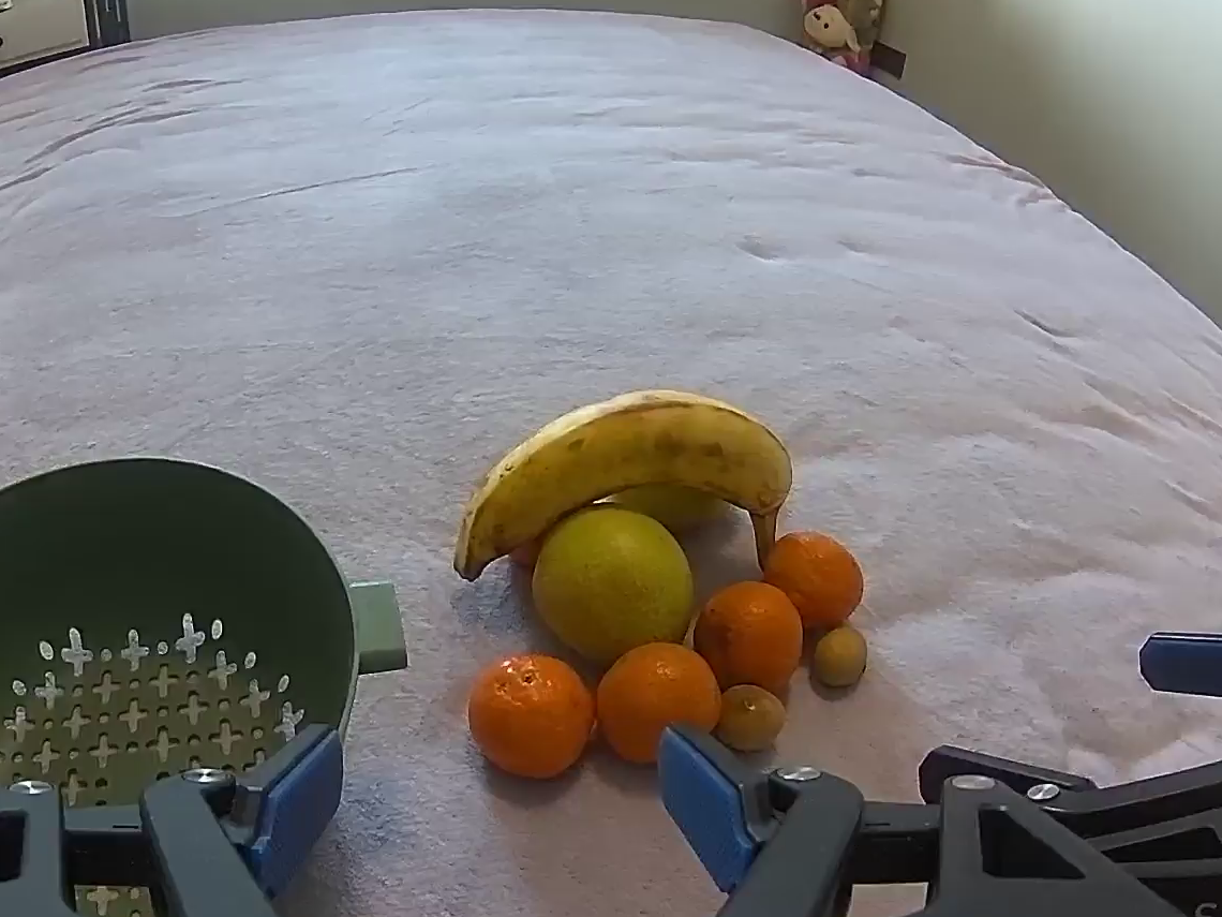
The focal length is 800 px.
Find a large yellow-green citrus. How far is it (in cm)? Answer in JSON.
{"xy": [613, 585], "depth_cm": 30.3}
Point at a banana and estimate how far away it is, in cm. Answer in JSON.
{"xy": [629, 456], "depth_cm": 31.2}
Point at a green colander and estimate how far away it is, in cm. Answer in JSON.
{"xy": [66, 585], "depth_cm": 30.4}
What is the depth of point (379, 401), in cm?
44.2
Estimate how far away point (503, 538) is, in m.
0.327
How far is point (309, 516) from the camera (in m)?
0.380
